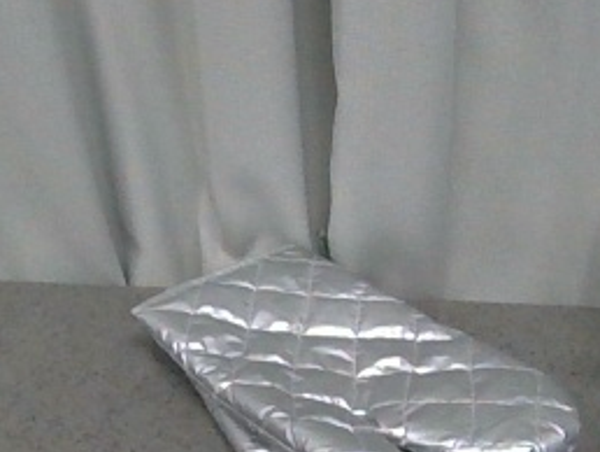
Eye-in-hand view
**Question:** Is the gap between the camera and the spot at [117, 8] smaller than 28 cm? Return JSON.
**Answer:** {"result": false}

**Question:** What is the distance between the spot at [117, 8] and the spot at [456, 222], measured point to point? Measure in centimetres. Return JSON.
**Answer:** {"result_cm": 27.9}

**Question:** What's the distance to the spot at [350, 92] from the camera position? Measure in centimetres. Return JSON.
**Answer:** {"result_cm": 62.2}

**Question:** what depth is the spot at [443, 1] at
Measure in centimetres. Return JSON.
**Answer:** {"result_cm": 59.9}

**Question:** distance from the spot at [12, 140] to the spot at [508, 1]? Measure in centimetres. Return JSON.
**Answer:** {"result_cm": 34.5}

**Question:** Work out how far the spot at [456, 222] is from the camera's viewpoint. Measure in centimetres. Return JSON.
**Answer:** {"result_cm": 68.4}

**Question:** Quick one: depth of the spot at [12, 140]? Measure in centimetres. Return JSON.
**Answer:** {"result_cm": 65.4}

